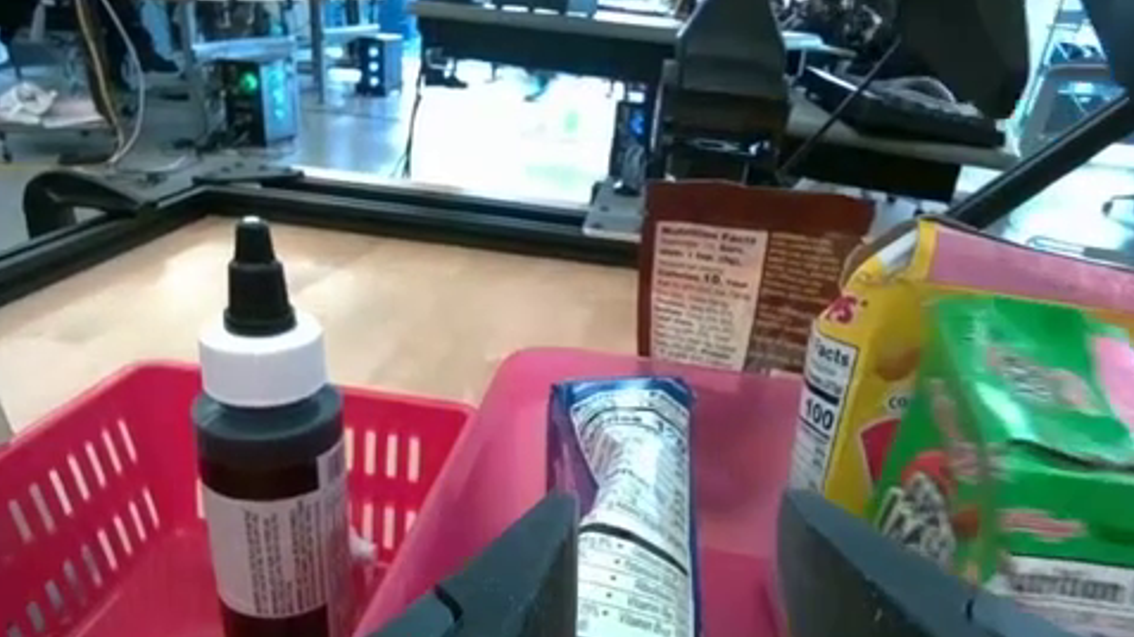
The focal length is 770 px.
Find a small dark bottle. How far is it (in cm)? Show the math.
Position in the image: (274, 495)
Endpoints: (199, 448), (344, 442)
Span in the image = √((344 − 199)² + (448 − 442)²) = 145 px
Actual span ≈ 3.3 cm
Depth = focal length × actual span ÷ span in the image = 770 × 3.3 ÷ 145 = 17.5 cm
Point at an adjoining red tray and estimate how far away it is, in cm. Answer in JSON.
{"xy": [1, 540], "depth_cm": 18.9}
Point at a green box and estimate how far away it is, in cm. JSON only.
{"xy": [1073, 483], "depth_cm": 11.0}
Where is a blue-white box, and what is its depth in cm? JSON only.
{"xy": [628, 540], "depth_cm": 14.6}
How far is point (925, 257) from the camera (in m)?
0.177
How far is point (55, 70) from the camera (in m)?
3.689
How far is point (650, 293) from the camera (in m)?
0.293
